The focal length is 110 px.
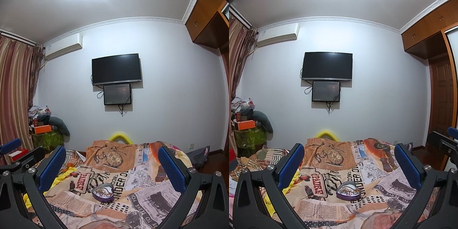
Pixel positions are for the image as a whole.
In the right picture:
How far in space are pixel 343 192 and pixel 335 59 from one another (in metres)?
1.561

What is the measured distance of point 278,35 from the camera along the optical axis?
3.913 feet

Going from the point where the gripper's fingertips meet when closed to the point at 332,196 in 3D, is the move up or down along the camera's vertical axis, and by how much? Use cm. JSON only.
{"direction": "down", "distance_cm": 31.1}

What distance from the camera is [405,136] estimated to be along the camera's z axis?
1.806m

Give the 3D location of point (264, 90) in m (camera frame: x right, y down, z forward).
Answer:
(-1.328, -0.394, 1.409)

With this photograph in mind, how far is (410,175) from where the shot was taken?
0.210ft

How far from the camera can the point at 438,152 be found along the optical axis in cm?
137.6

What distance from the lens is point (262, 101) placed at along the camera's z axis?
1422mm

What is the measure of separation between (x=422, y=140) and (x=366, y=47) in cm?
220.1

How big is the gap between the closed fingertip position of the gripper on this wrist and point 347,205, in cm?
35.7

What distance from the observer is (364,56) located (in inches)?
61.22

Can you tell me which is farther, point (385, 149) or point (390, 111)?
point (390, 111)

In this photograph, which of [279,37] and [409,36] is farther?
[409,36]

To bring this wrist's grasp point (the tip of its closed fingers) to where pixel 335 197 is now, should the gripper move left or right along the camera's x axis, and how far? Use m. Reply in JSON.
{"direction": "left", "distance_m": 0.045}

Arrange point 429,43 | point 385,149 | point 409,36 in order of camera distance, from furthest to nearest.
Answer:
1. point 409,36
2. point 429,43
3. point 385,149

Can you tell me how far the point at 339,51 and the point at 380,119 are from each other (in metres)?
1.277

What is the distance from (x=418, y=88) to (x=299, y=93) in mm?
2181

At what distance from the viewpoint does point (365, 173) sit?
511 mm

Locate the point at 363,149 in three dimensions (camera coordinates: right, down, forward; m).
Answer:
(0.173, 0.317, 0.920)

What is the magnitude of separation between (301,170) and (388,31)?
2481 mm

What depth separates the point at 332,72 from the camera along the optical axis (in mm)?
1454

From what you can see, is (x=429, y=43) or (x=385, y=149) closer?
(x=385, y=149)

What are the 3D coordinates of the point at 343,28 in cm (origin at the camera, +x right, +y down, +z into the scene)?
(-2.8, -150.0, 145.1)

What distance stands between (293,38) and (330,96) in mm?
1244

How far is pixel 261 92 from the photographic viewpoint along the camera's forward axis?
1405 mm

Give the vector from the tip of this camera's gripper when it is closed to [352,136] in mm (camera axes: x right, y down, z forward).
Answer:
(134, 315, 1538)

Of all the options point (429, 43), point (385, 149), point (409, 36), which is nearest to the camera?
point (385, 149)
